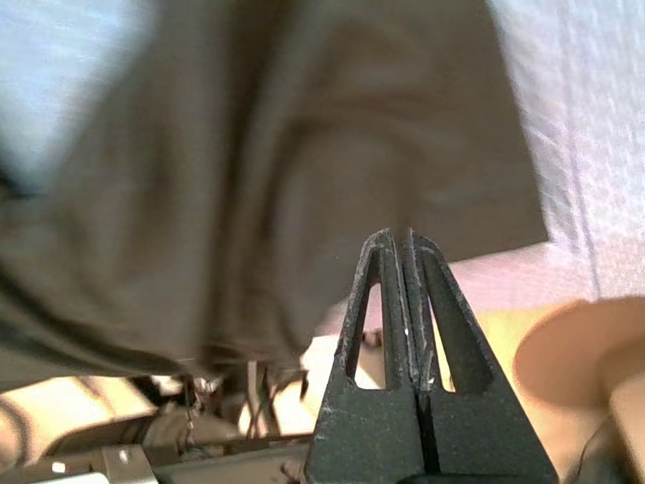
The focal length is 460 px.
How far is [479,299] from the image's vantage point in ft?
0.73

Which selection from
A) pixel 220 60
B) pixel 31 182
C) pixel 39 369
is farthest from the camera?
pixel 39 369

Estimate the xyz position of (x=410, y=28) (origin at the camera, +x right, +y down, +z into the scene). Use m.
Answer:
(0.028, -0.066, 0.140)

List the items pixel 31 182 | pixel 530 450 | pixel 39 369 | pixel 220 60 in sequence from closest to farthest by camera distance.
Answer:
pixel 530 450 < pixel 220 60 < pixel 31 182 < pixel 39 369

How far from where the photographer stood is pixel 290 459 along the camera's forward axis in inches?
15.86

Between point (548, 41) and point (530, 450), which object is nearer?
point (530, 450)

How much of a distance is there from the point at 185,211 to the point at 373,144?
0.231ft

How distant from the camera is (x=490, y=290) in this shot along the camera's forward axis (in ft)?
0.71

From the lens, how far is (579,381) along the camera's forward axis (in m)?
0.93

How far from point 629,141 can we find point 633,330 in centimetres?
88.7

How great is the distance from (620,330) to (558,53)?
91.9 cm

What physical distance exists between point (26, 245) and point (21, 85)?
0.06 metres

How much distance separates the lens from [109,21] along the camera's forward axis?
15.3 cm

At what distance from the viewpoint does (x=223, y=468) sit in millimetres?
412

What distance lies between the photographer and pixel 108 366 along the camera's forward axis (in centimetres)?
24.5

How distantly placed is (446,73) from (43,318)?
204mm

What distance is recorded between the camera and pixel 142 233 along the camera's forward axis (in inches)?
6.95

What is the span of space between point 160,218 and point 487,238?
131 millimetres

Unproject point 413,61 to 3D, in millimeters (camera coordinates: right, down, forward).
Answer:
(30, -59, 146)

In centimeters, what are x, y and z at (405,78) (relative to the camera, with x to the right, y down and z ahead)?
(2.8, -5.4, 15.0)

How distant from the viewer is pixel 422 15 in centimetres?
13.9

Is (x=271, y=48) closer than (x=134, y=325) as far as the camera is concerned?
Yes

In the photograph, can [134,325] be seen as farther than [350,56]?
Yes
